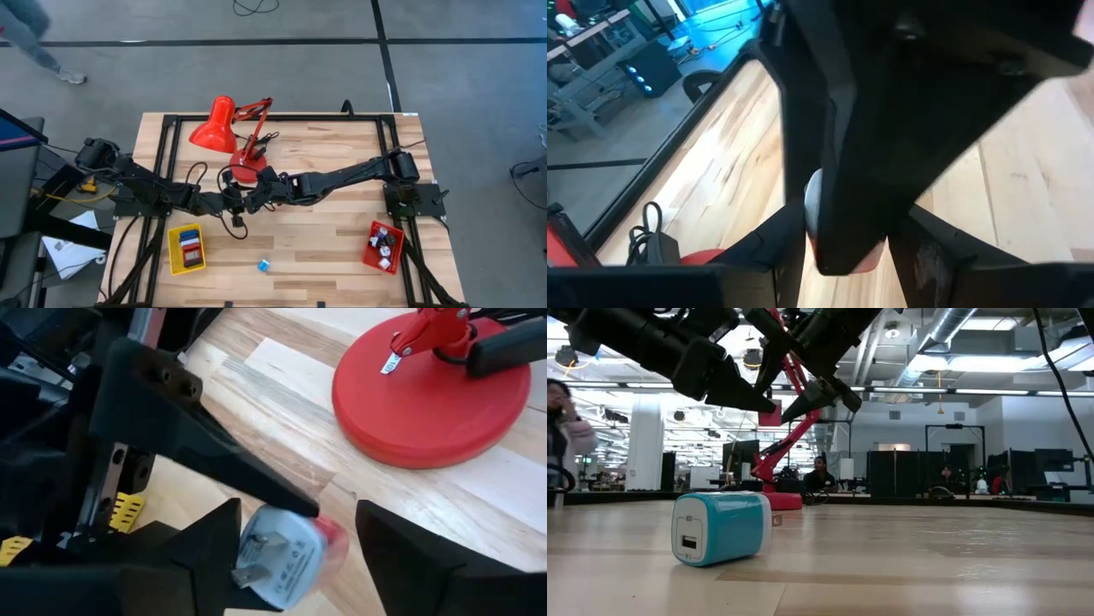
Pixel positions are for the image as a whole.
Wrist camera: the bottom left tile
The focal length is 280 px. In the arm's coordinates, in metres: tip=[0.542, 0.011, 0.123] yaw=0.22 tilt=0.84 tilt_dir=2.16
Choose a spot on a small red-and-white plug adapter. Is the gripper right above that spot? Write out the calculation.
Small red-and-white plug adapter: at (286, 553)
Going straight down, the gripper lands at: (300, 510)
Offset right in the image: about -0.001 m
Offset up in the image: about -0.017 m
Image right, in the arm's axes = (cos(yaw), sin(yaw)) = (cos(0.22), sin(0.22)) = (0.976, 0.218)
Image up, in the arm's axes = (-sin(yaw), cos(yaw)) = (-0.218, 0.976)
Move = offset right * image right + offset up * image up = -0.001 * (0.976, 0.218) + (-0.017) * (-0.218, 0.976) = (0.003, -0.017) m
Goal = tip + move = (0.542, 0.011) + (0.003, -0.017) = (0.545, -0.006) m
Length of the move = sqrt(0.003^2 + (-0.017)^2) = 0.017 m
Lined up (within 0.02 m)? 0.017 < 0.02, so yes
